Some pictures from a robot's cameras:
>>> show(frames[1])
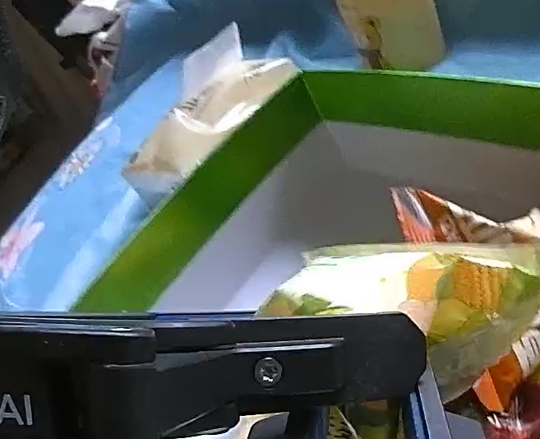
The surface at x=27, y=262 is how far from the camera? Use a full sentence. The surface at x=27, y=262 has a depth from the camera of 420 mm.
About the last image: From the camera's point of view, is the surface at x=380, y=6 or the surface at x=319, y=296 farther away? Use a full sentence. Between the surface at x=319, y=296 and the surface at x=380, y=6, the one lying at greater depth is the surface at x=380, y=6.
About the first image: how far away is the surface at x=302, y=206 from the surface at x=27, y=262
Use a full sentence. The straight-line distance between the surface at x=27, y=262 and the surface at x=302, y=206 is 276 mm.
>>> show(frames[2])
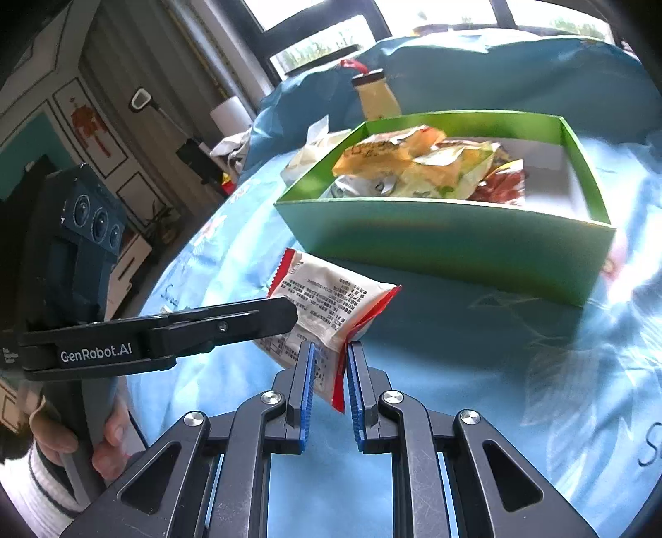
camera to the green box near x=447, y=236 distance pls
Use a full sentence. The camera is separated from the green box near x=447, y=236 by 149 mm.
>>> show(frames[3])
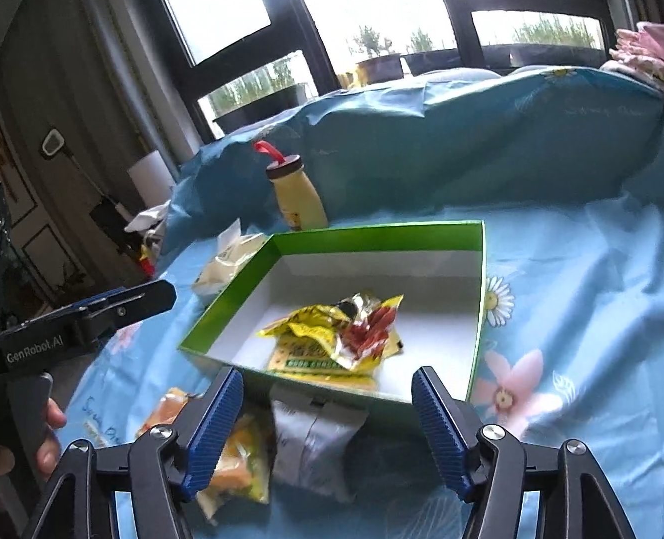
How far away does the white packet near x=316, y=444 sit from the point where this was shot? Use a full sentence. The distance from the camera to the white packet near x=316, y=444 is 173 mm.
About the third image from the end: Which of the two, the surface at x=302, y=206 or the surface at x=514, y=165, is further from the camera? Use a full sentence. Depth comparison of the surface at x=302, y=206 and the surface at x=514, y=165: the farther is the surface at x=302, y=206.
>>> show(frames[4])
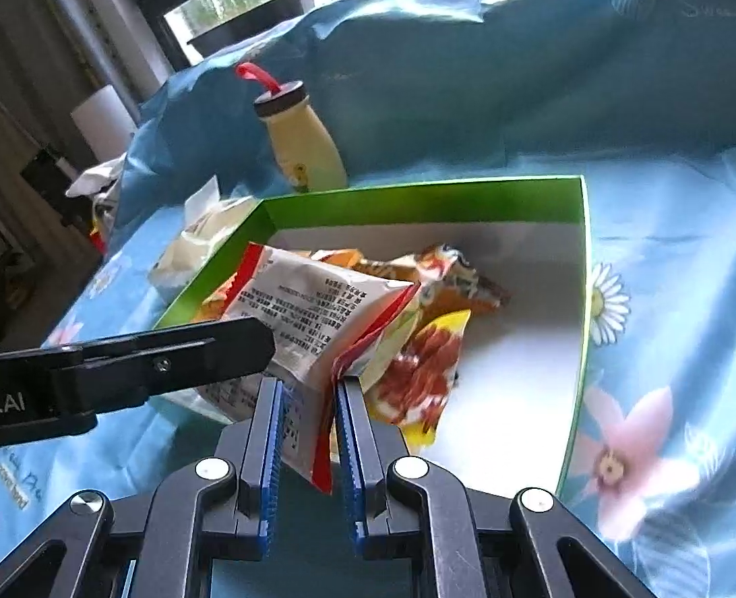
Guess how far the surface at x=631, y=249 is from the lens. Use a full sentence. The surface at x=631, y=249 sits 263 mm from the camera.
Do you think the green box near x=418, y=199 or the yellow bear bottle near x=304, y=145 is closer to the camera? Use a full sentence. Of the green box near x=418, y=199 and the yellow bear bottle near x=304, y=145, the camera is closer to the green box.
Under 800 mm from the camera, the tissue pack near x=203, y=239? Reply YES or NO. YES.
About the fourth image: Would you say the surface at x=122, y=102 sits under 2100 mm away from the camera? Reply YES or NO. YES.
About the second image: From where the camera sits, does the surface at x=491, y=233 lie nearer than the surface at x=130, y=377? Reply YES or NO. YES.
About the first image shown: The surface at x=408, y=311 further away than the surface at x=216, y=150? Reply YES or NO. NO.
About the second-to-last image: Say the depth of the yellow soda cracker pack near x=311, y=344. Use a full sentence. Looking through the camera, the yellow soda cracker pack near x=311, y=344 is about 286 mm away.
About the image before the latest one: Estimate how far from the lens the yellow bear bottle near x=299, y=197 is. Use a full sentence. The distance from the camera to the yellow bear bottle near x=299, y=197 comes out to 483 mm.
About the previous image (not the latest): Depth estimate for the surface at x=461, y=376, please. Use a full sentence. The surface at x=461, y=376 lies at roughly 232 mm from the camera.
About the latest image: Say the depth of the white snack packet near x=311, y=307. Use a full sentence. From where the picture was taken, the white snack packet near x=311, y=307 is about 138 mm away.
